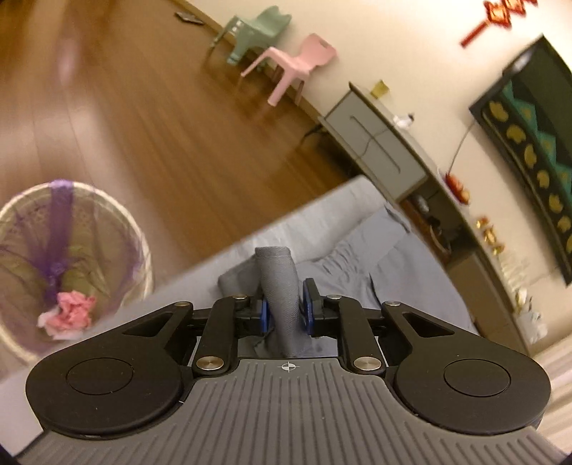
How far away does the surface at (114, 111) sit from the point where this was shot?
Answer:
87.2 cm
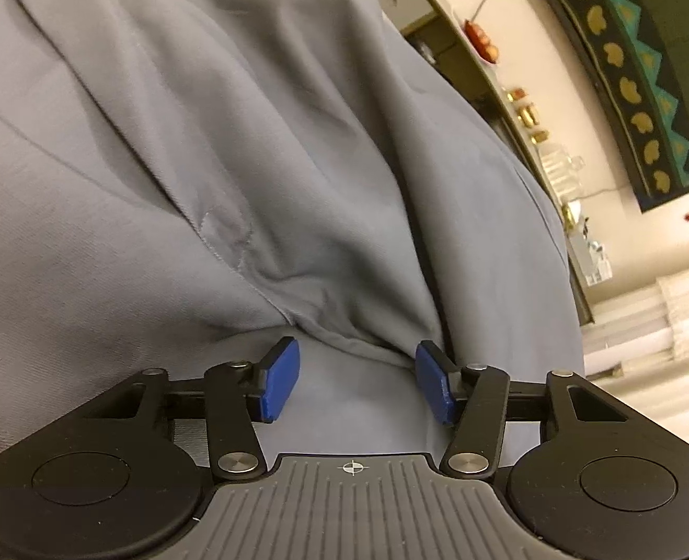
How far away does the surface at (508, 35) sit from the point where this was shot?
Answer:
145.9 cm
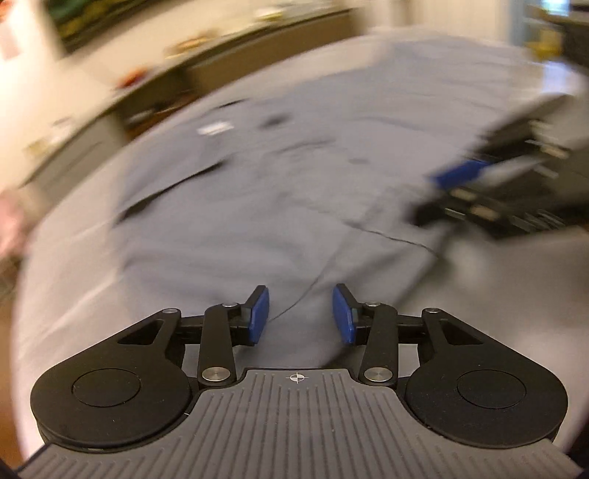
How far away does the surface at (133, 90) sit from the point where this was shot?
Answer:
116.7 cm
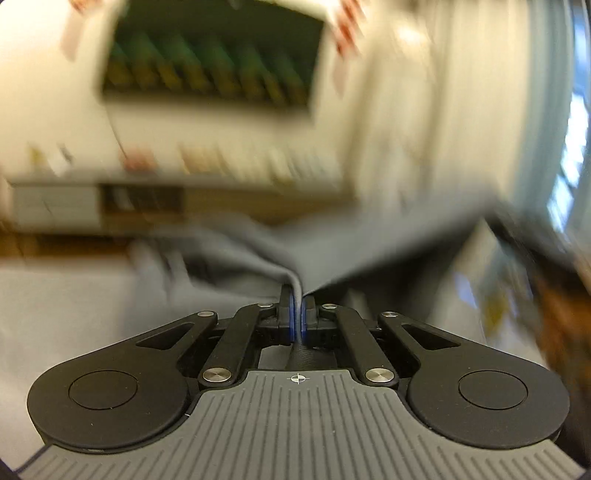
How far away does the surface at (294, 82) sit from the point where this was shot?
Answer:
171.8 cm
